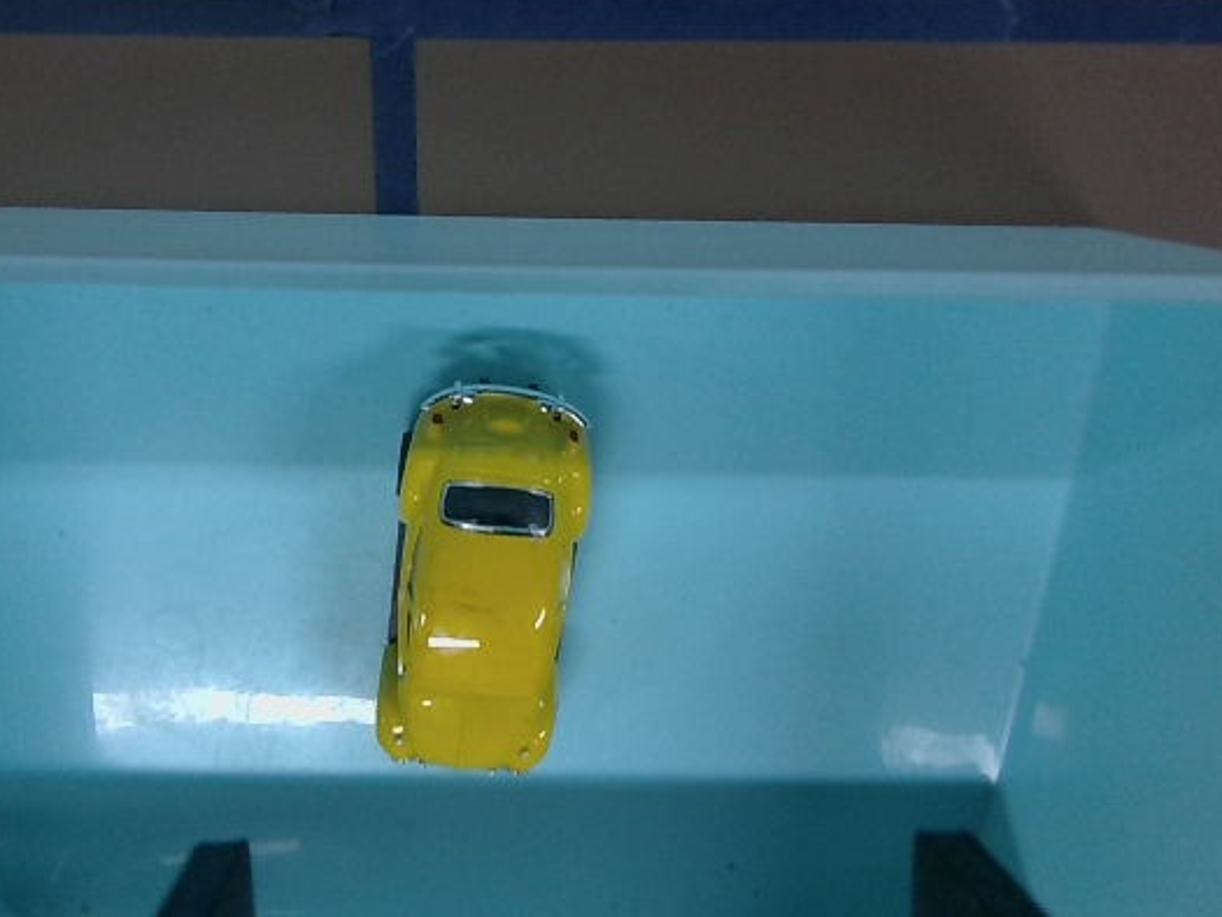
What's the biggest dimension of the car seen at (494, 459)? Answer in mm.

101

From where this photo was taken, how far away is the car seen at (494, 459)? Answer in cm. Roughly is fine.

25

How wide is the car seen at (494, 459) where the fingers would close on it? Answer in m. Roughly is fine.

0.04

